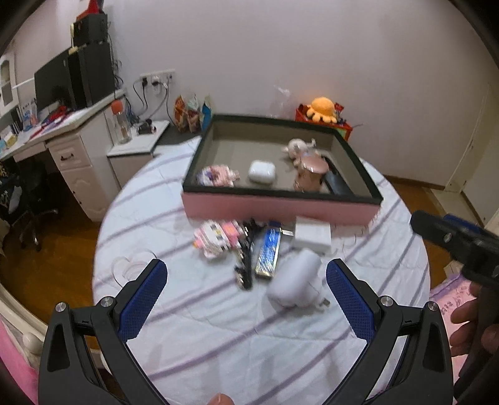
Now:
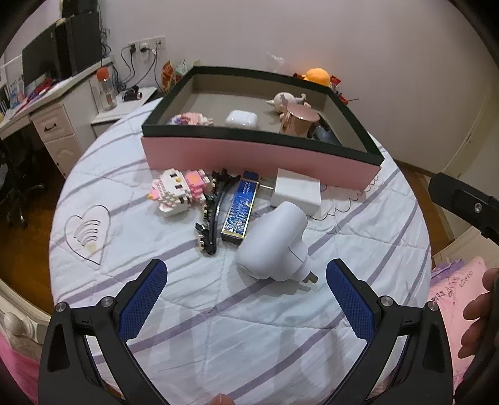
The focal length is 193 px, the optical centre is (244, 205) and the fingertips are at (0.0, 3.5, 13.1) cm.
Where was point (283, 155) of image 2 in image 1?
[299, 205]
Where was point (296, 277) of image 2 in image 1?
[314, 302]
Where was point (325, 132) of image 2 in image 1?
[333, 176]
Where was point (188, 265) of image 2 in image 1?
[230, 298]
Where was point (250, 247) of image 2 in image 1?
[277, 281]
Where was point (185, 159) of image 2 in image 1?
[219, 211]
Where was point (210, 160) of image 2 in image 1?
[240, 211]
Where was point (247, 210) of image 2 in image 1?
[274, 253]
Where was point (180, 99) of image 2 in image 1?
[205, 151]
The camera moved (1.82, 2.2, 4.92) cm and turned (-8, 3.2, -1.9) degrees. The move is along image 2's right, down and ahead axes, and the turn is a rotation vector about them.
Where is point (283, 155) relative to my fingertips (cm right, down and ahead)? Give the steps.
Same point in image 1: (299, 205)
Lens distortion: too large to triangulate
Depth by eye ≈ 19.2 cm
Right of the camera ≈ 4.0 cm
Down from the camera ≈ -5.2 cm
Offset = (right, down, depth) − fingertips = (4.0, -5.2, 19.2) − (0.0, 3.5, 13.1) = (4.0, -8.7, 6.1) cm
Between the fingers? no
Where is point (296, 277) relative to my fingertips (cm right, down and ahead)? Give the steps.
Same point in image 1: (314, 302)
Lens distortion: too large to triangulate
Depth by eye ≈ 13.7 cm
Right of the camera ≈ 4.0 cm
Down from the camera ≈ 5.6 cm
Offset = (right, down, depth) − fingertips = (4.0, 5.6, 13.7) − (0.0, 3.5, 13.1) = (4.0, 2.1, 0.6) cm
Between the fingers? no
